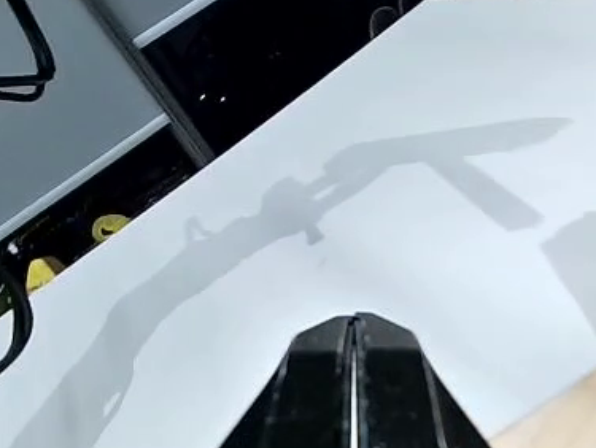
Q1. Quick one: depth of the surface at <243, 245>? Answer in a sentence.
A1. The range from the camera to the surface at <243, 245> is 45.1 cm.

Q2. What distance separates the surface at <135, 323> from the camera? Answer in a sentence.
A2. Along the camera's viewing axis, the surface at <135, 323> is 44.3 cm out.

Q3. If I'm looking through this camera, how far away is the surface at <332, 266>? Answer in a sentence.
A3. Along the camera's viewing axis, the surface at <332, 266> is 36.4 cm out.

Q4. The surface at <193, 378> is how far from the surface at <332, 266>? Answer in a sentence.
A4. Measured in 3D, the distance from the surface at <332, 266> to the surface at <193, 378> is 13.2 cm.

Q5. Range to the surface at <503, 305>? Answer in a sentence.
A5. From the lens, the surface at <503, 305> is about 25.7 cm away.

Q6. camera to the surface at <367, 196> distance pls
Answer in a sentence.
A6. By my estimate, the surface at <367, 196> is 41.3 cm from the camera.

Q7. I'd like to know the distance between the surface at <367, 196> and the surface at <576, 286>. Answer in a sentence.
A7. The distance of the surface at <367, 196> from the surface at <576, 286> is about 20.0 cm.

